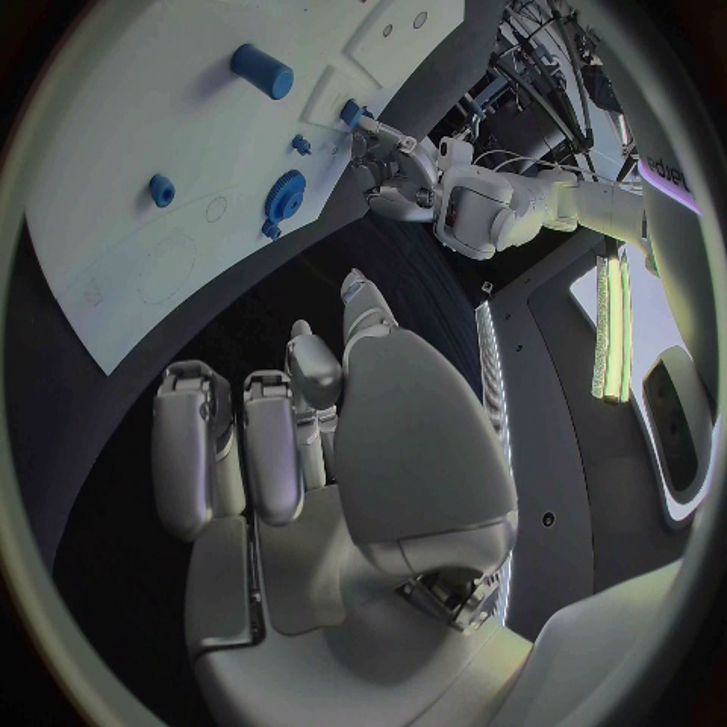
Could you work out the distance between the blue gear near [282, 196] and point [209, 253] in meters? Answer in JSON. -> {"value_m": 0.102}
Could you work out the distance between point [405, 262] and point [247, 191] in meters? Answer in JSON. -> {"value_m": 1.539}
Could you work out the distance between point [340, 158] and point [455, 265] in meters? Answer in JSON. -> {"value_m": 2.983}
